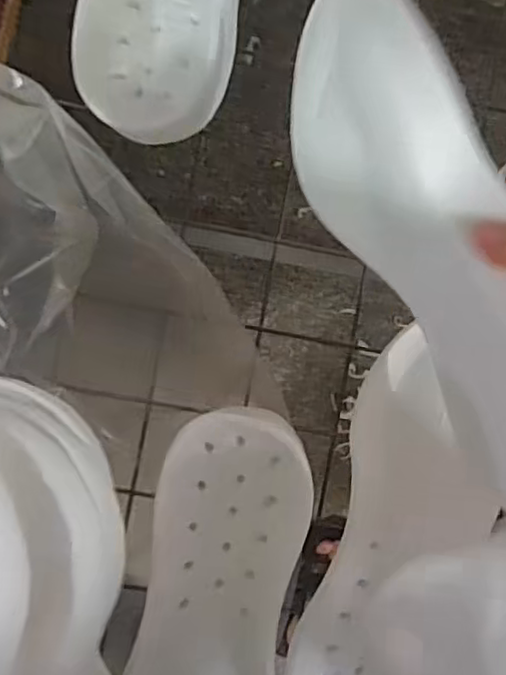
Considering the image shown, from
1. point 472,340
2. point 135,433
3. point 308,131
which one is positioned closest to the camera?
point 472,340

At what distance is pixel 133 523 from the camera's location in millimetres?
487

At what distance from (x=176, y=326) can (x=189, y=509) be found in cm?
12.8

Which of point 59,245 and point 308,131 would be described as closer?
point 308,131

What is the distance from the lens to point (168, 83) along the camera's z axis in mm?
443

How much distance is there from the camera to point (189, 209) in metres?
0.479

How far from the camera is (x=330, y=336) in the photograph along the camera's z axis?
18.74 inches

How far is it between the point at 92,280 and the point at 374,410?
21.4 centimetres

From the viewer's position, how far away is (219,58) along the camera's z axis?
0.425 meters

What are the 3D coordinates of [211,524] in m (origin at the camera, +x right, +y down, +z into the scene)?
(-0.025, 0.126, 0.449)

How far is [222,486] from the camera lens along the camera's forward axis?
449 mm

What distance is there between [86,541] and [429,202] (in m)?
0.221

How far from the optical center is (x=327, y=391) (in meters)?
0.474

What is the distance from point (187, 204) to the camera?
1.570 feet

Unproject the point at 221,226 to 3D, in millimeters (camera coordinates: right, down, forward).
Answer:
(-19, -80, 480)

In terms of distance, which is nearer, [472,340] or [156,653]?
[472,340]

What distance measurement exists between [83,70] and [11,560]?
1.039 ft

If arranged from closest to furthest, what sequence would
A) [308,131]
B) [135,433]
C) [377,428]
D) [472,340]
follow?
1. [472,340]
2. [308,131]
3. [377,428]
4. [135,433]

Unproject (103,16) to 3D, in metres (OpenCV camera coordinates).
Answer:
(-0.091, -0.205, 0.440)

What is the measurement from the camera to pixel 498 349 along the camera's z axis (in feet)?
0.914

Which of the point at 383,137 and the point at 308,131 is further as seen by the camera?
the point at 308,131

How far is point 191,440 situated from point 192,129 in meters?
0.206

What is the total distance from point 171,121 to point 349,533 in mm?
296
